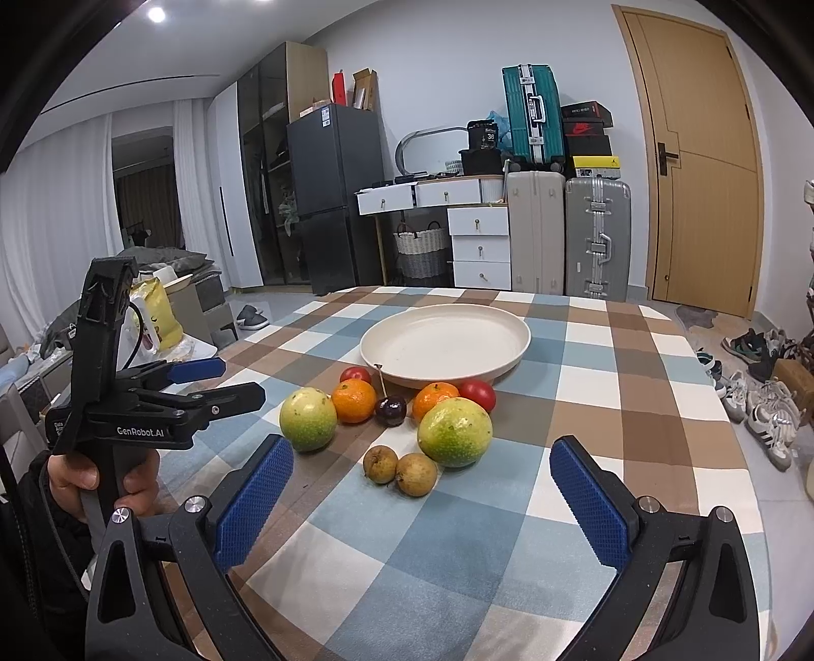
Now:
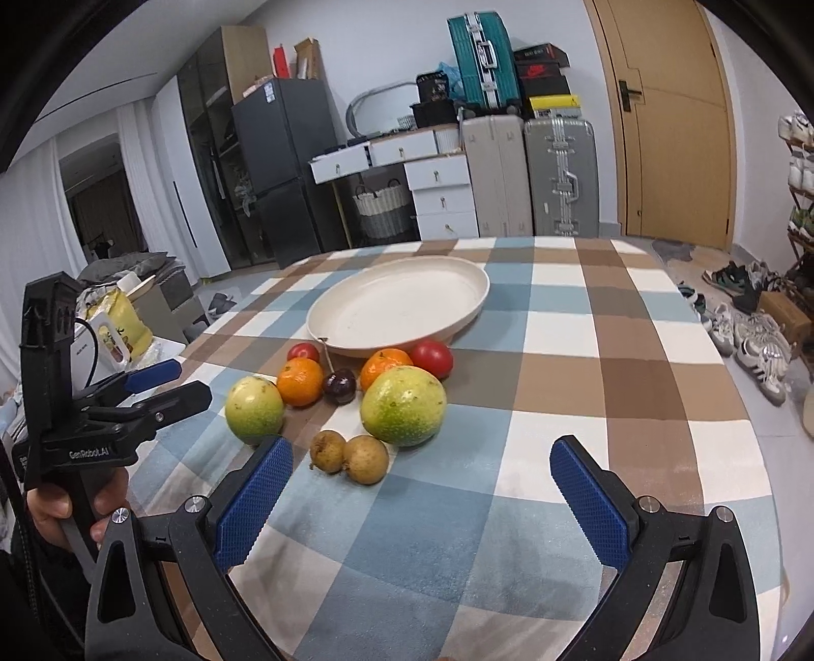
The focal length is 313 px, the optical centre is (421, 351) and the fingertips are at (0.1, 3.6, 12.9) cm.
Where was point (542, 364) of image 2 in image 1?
[572, 411]
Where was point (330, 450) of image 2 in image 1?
[385, 462]
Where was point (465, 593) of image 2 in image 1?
[497, 594]
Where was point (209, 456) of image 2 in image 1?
[247, 454]
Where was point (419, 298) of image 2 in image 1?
[465, 342]
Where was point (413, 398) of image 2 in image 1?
[469, 425]
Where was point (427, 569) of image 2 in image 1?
[464, 573]
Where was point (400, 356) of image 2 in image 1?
[452, 389]
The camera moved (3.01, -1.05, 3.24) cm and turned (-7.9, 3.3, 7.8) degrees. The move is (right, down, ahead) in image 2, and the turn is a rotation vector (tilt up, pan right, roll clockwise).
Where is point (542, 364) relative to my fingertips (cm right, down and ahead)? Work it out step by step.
Same point in image 1: (572, 411)
Lens distortion: too large to triangulate
Estimated depth ≈ 25.2 cm
Right of the camera ≈ 10.2 cm
Down from the camera ≈ 1.2 cm
Offset = (right, down, depth) - fingertips = (10.2, 1.2, 25.2) - (0.1, 3.6, 12.9) = (10.1, -2.4, 12.3) cm
Would the fingertips close on that exact spot? no
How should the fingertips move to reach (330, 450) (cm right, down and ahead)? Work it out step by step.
Same point in image 1: (385, 462)
Lens distortion: too large to triangulate
Estimated depth ≈ 19.3 cm
Right of the camera ≈ -6.0 cm
Down from the camera ≈ 6.5 cm
Offset = (right, down, depth) - fingertips = (-6.0, 6.5, 19.3) - (0.1, 3.6, 12.9) = (-6.1, 2.9, 6.4) cm
Would the fingertips close on that exact spot? no
